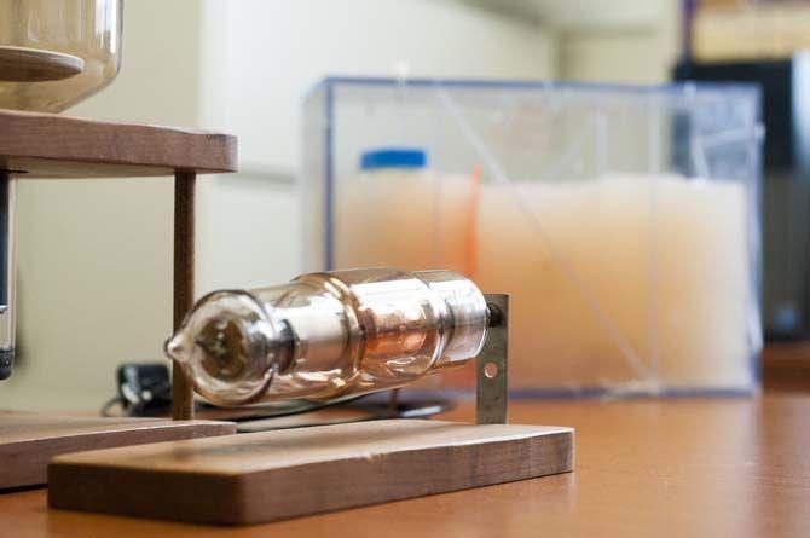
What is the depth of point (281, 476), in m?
1.014
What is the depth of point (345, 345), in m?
1.062
